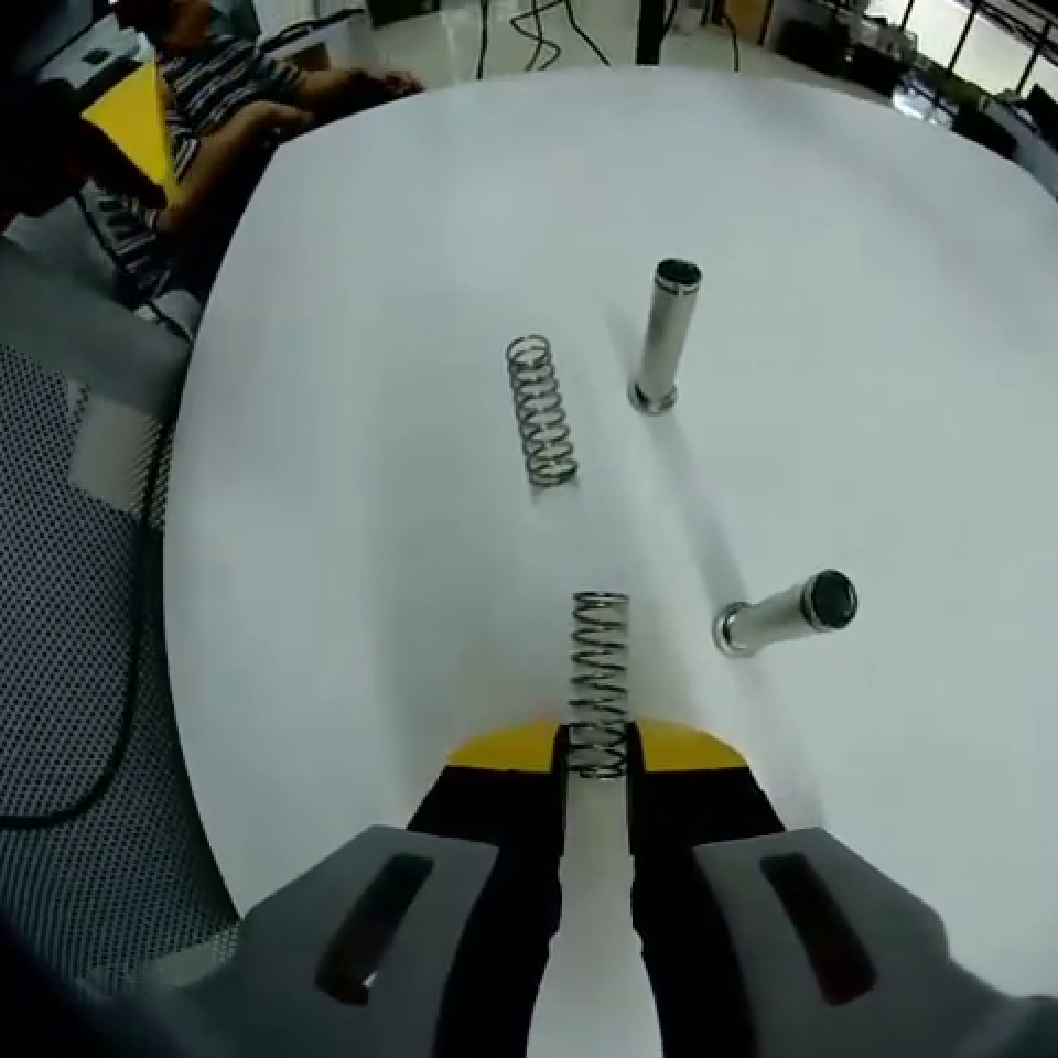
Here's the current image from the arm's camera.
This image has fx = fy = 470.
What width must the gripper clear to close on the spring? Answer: 1.6 cm
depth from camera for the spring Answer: 13.0 cm
